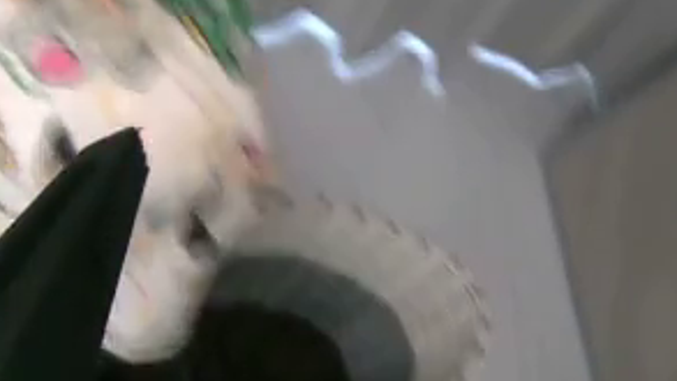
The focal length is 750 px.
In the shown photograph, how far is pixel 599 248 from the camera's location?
1.32m

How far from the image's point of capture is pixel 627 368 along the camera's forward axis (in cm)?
122.6

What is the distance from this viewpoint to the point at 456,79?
1459 mm

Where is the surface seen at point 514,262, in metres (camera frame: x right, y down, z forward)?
(0.317, 0.129, 1.343)

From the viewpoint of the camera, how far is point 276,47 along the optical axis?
53.68 inches

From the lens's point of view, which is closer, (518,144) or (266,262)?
(266,262)

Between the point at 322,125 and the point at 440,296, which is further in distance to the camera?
the point at 322,125

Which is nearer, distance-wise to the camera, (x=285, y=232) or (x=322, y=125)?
(x=285, y=232)

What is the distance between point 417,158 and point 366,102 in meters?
0.14

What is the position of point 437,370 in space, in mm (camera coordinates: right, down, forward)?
(111, 201, 837)

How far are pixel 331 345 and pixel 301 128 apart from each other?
42.8 cm

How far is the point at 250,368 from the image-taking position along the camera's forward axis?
1.08m

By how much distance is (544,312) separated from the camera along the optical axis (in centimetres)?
132.1

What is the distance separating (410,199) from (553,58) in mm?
443

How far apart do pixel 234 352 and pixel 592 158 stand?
736 mm

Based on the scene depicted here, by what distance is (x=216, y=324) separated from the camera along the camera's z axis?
3.409 feet

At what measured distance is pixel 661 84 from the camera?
122.9cm

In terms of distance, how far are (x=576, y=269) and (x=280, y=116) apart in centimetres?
60.3

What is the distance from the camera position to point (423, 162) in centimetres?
136.7

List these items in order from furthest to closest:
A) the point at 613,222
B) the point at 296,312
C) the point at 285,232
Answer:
1. the point at 613,222
2. the point at 296,312
3. the point at 285,232

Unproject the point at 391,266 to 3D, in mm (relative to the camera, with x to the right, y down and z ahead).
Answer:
(60, 86, 849)

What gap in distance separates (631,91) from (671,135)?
169mm

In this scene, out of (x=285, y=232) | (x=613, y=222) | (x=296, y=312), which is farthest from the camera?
(x=613, y=222)
